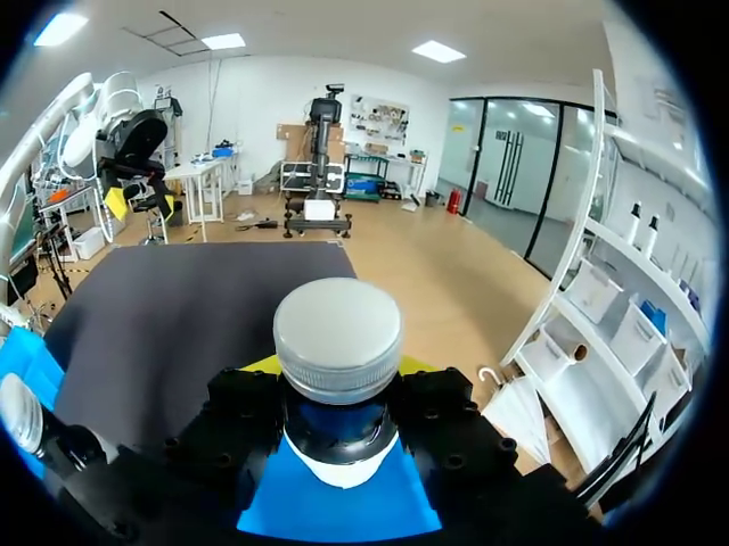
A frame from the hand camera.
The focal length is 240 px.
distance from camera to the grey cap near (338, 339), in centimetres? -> Roughly 6.9 cm.
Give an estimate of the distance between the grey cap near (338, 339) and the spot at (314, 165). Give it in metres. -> Somewhere around 2.387 m.
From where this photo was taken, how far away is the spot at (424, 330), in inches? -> Somewhere near 58.2 in.
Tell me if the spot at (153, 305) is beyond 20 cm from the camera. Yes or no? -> yes
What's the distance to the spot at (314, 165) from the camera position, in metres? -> 2.203 m, roughly.
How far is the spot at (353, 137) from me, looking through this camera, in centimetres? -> Somewhere near 375.1 cm.
